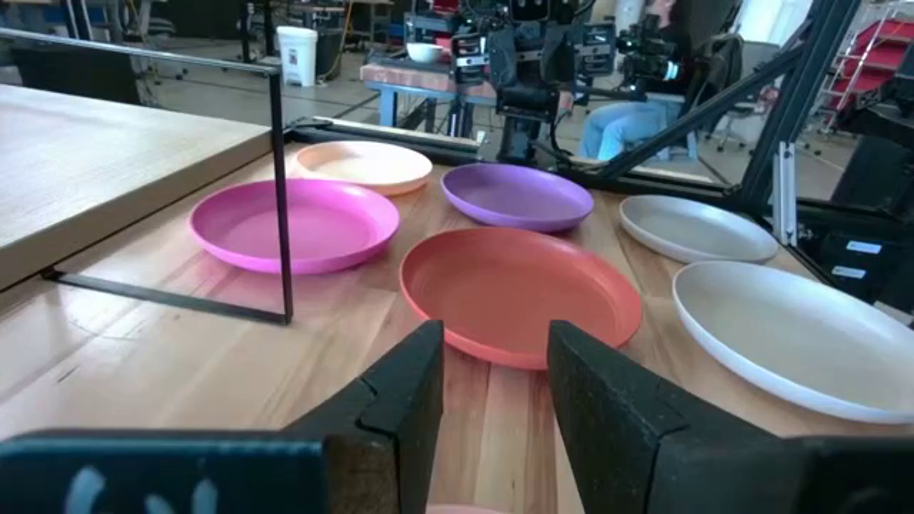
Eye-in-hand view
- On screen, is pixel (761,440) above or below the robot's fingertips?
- below
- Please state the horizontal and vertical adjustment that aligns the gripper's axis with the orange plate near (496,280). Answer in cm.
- right by 2.3 cm, down by 11.0 cm
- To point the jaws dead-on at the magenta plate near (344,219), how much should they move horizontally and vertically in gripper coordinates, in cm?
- left by 13.9 cm, down by 7.6 cm
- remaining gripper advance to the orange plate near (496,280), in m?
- around 0.305 m
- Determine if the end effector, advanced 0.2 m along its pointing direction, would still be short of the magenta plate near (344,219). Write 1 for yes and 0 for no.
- 1
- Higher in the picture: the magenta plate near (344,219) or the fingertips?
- the magenta plate near (344,219)
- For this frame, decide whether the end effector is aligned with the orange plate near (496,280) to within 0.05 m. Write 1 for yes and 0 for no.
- 0
